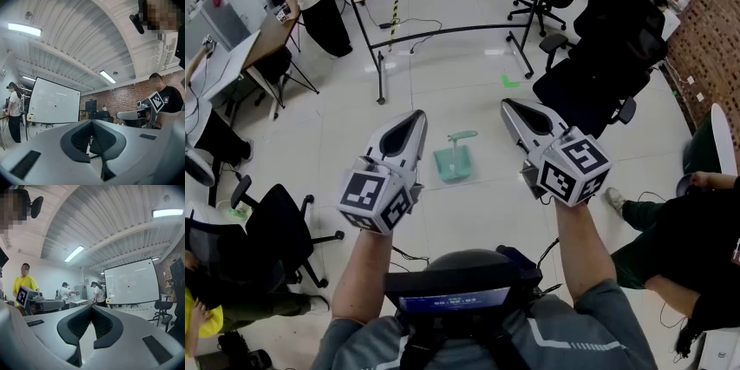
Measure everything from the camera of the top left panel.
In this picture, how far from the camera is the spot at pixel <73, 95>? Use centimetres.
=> The spot at pixel <73, 95> sits about 173.9 cm away.
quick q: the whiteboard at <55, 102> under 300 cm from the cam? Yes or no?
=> Yes.
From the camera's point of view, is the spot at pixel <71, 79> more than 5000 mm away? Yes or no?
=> No.
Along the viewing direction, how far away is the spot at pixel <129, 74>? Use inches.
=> Roughly 122.0 in.
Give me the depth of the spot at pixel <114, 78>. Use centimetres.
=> That's 378.0 cm.
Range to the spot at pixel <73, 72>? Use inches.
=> It's about 128.2 in away.
